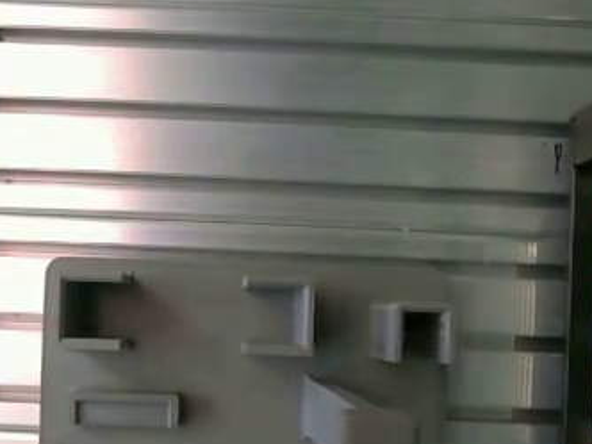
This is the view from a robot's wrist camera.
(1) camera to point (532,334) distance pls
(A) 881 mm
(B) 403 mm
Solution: (B)
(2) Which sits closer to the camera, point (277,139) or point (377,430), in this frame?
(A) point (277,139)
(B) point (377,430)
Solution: (B)
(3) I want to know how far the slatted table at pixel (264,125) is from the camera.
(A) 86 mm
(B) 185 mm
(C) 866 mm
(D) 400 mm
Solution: (D)
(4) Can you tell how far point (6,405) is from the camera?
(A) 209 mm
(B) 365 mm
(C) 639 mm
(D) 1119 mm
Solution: (B)
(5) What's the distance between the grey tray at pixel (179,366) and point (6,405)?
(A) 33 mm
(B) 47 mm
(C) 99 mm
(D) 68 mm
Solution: (C)
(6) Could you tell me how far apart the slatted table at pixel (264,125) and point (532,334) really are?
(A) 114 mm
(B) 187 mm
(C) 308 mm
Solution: (B)
